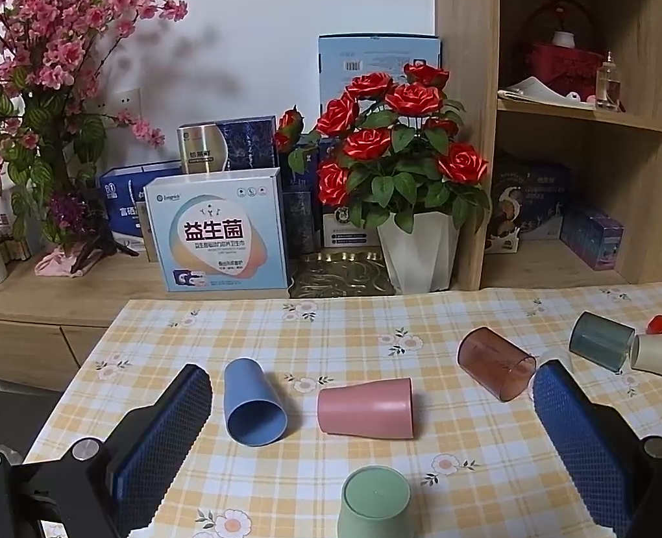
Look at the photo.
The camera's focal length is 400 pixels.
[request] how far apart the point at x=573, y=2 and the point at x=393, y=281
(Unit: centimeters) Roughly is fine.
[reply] 80 cm
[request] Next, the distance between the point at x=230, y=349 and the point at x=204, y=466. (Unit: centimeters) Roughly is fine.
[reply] 23 cm
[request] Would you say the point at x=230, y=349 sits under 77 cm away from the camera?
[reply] yes
